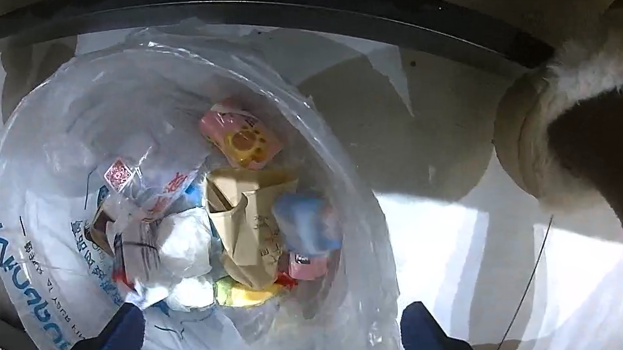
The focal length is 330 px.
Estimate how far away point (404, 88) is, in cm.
24.3
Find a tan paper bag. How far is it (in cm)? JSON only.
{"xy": [239, 198], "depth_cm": 22.7}
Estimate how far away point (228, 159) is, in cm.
24.7
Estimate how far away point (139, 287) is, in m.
0.223
